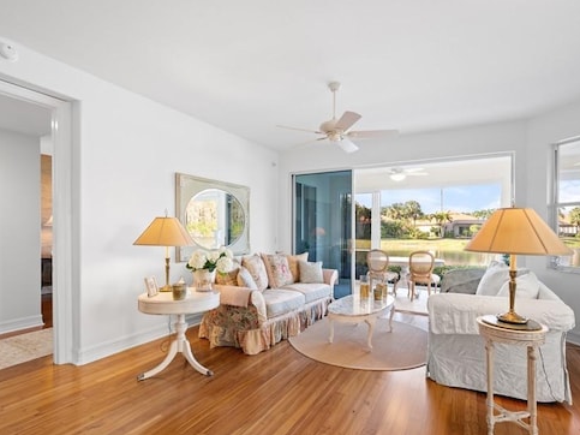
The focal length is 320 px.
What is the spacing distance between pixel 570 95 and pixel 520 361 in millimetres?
3108

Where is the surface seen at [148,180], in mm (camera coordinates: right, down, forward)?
(-1659, -423, 3858)

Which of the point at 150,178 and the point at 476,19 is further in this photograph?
the point at 150,178

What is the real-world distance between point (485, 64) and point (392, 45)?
3.27ft

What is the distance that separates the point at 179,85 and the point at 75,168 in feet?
4.43

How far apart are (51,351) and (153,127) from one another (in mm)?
2728

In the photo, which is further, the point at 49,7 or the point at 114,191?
the point at 114,191

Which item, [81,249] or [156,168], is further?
[156,168]

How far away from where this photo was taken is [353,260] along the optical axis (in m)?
5.65

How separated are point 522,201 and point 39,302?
22.5 feet

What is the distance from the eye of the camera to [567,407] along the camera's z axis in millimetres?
2207

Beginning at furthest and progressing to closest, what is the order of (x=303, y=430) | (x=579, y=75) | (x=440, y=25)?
(x=579, y=75)
(x=440, y=25)
(x=303, y=430)

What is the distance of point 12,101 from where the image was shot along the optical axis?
3.43 metres

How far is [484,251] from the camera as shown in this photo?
1935mm

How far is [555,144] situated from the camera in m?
3.98

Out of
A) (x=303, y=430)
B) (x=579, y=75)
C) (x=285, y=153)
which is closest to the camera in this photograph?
(x=303, y=430)

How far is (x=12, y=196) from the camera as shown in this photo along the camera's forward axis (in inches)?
170

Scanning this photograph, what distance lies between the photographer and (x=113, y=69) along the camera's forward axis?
10.6ft

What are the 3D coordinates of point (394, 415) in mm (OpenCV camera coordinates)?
(753, 1416, 2163)

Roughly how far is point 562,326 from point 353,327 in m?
2.38

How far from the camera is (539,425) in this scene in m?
2.02

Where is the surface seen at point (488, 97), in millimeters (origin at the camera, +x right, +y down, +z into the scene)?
(2313, -1382, 3640)

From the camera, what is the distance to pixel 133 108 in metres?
3.75
